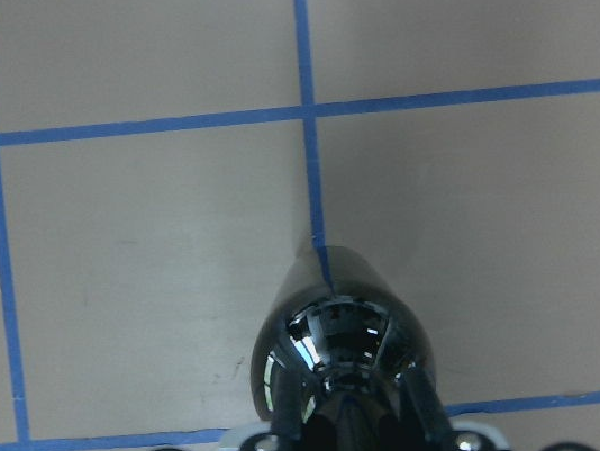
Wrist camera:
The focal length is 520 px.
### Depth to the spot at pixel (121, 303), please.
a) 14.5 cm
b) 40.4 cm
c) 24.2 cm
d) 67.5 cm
b

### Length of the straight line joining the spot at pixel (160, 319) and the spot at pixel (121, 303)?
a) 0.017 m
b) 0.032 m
b

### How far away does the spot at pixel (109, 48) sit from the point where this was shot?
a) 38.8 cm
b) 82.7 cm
a

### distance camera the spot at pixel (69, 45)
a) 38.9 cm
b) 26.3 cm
a

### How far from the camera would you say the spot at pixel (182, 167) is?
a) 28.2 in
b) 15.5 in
b

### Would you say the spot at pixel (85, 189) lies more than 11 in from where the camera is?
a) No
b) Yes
b

